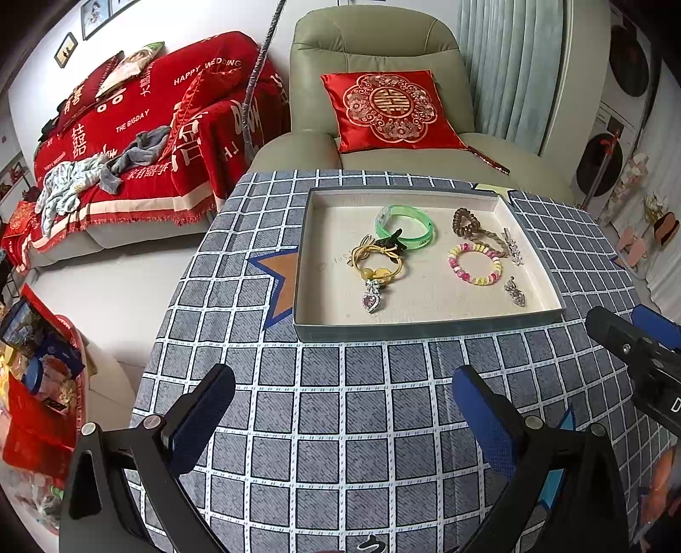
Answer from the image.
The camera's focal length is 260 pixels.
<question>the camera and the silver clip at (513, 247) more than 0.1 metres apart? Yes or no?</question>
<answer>Yes</answer>
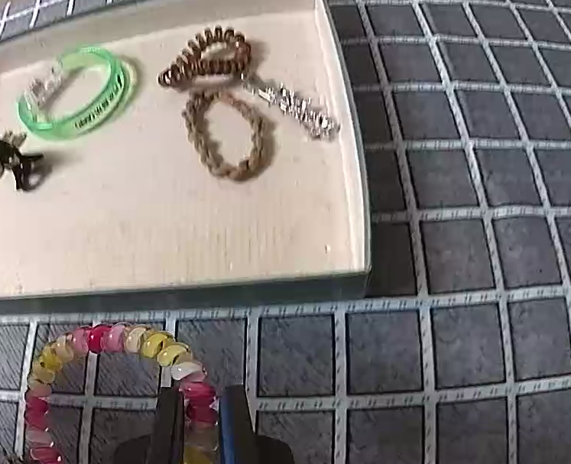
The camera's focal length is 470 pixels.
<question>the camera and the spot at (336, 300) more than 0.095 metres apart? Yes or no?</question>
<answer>Yes</answer>
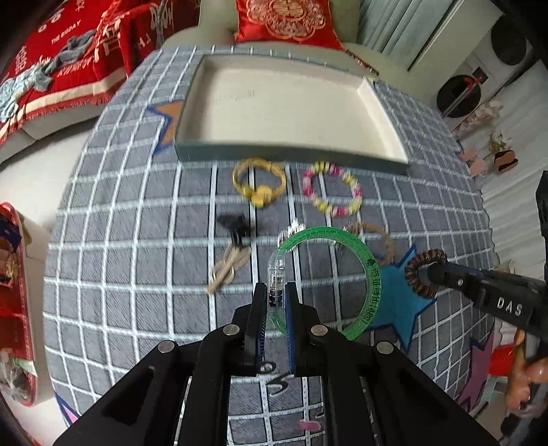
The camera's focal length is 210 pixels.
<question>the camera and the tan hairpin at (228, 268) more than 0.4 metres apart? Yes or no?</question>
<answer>No</answer>
